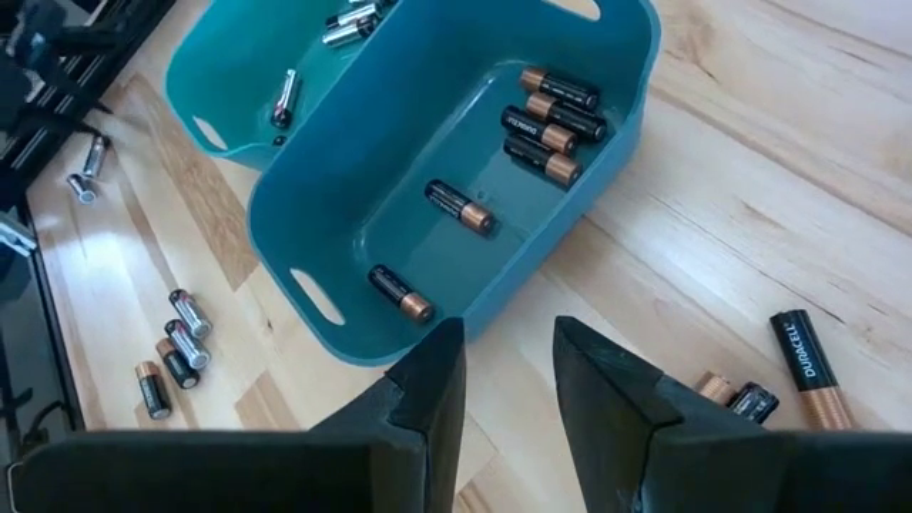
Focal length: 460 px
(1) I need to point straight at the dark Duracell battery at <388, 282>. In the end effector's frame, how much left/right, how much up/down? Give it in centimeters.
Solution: Left by 5.6 centimeters and down by 5.5 centimeters
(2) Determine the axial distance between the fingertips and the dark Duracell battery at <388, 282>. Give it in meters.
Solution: 0.163 meters
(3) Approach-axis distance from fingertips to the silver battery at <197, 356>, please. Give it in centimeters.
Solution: 19.9 centimeters
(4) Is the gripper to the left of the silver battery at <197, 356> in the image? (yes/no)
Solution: No
